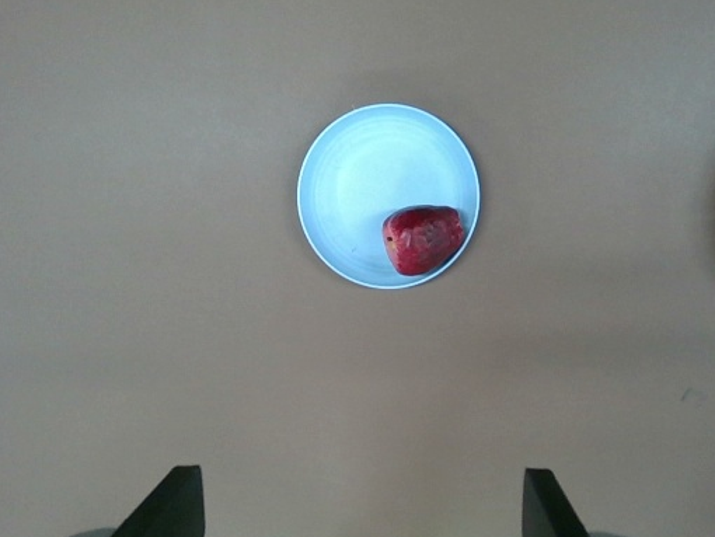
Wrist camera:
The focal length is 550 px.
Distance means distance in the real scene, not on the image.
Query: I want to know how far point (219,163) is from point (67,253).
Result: I'd say 21 cm.
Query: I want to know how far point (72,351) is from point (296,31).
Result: It's about 46 cm.
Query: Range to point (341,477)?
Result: Point (341,477) sits about 67 cm away.
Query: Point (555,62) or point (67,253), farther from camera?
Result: Point (67,253) sits farther back.
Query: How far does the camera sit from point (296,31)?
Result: 60 cm.
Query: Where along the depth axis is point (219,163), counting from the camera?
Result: I'd say 63 cm.
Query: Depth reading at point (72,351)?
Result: The depth is 68 cm.
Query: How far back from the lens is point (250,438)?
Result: Around 68 cm.
